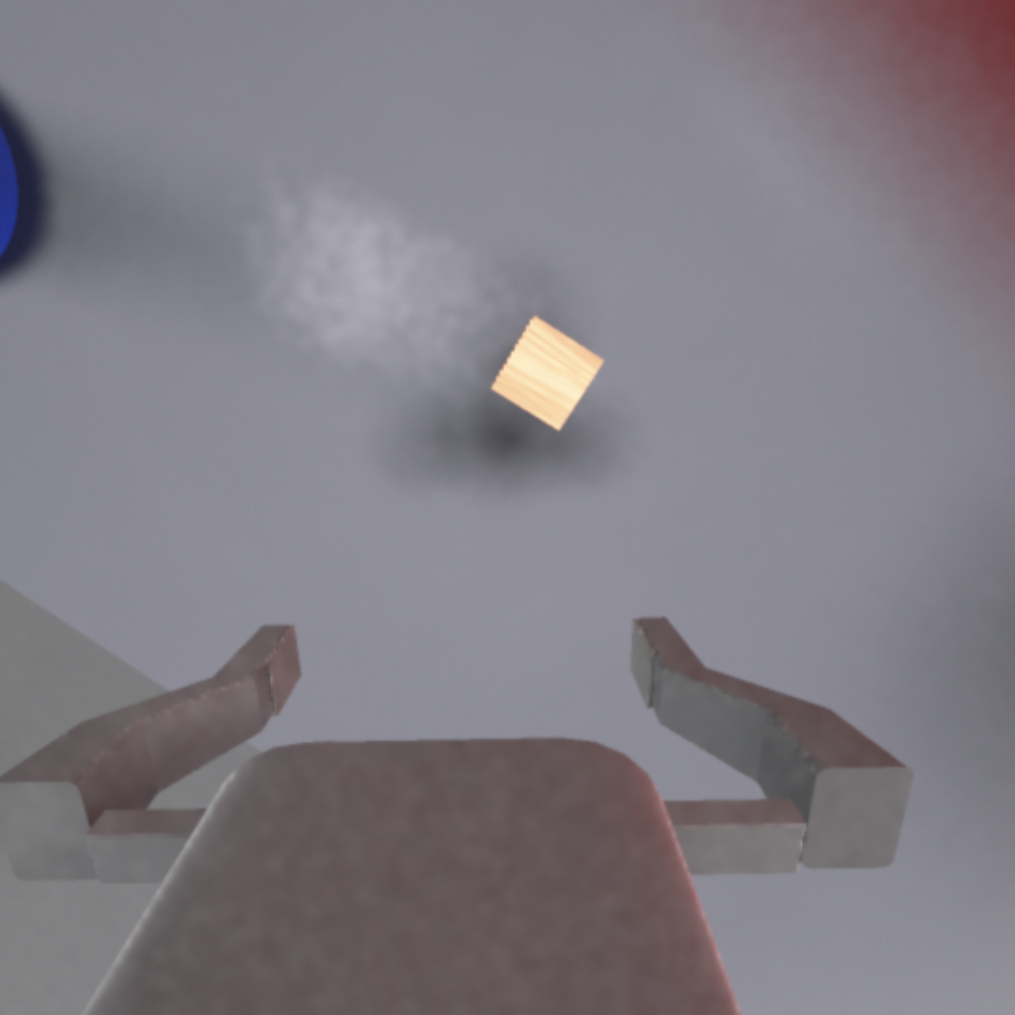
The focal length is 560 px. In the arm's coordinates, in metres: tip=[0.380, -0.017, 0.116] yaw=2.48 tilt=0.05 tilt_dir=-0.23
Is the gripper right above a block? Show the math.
Block: at (547, 373)
Where the gripper would land: (487, 515)
Error right in the image ≈ 0.027 m
Error up in the image ≈ 0.066 m
Image right, in the arm's axes = (cos(yaw), sin(yaw)) = (cos(2.48), sin(2.48)) = (-0.789, 0.614)
Image up, in the arm's axes = (-sin(yaw), cos(yaw)) = (-0.614, -0.789)
Move = error right · image right + error up · image up = 0.027 · (-0.789, 0.614) + 0.066 · (-0.614, -0.789) = (-0.062, -0.035) m
Target = tip + move = (0.380, -0.017) + (-0.062, -0.035) = (0.318, -0.052) m
Distance to move = √((-0.062)² + (-0.035)²) = 0.071 m
Lined up (within 0.02 m)? 0.071 ≥ 0.02, so no
